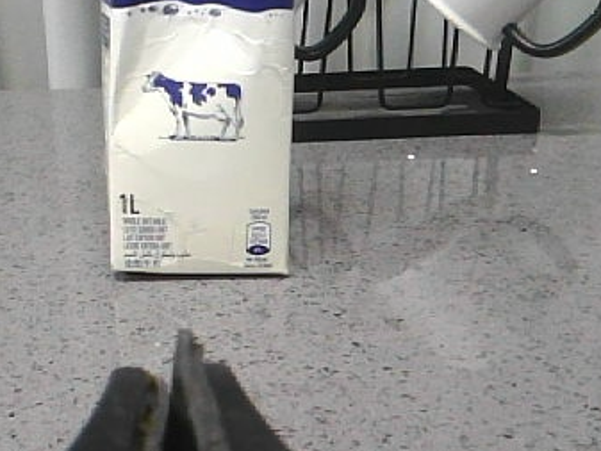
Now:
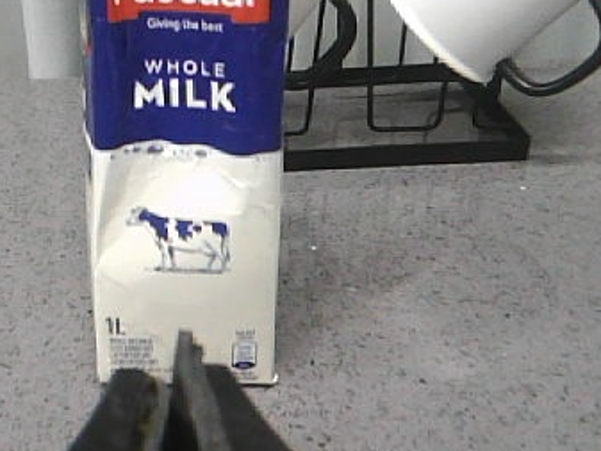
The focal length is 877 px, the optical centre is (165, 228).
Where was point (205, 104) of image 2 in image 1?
out of view
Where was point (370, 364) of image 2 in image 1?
[386, 266]
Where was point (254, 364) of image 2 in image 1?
[268, 249]
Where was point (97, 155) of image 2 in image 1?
[114, 14]
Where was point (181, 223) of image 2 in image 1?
[195, 87]
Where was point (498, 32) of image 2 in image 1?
out of view
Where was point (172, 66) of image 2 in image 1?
out of view
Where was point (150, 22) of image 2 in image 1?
out of view
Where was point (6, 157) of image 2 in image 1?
[24, 136]
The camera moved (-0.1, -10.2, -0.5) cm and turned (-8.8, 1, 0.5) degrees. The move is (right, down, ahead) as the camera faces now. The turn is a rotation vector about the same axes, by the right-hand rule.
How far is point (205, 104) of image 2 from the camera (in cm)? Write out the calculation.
Match in image 1: out of view, so can't triangulate
Estimated depth ≈ 30.6 cm
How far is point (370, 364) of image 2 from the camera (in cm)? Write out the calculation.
Match in image 1: (386, 266)
Lens distortion: small
Without the rotation = (386, 266) rotated by (8.8, -1, -0.5) degrees = (371, 129)
Parallax in y = 129 − 364 = -235 px
Pixels from centre = 129 − 228 = -99 px
Depth = (focal length × move down − pixels from centre × move ahead) / parallax = (877 × (-10.2) − (-99) × (-0.5)) / (-235) = (-8945.4 − 49.5) / (-235) = -8994.9 / (-235) = 38.3 cm
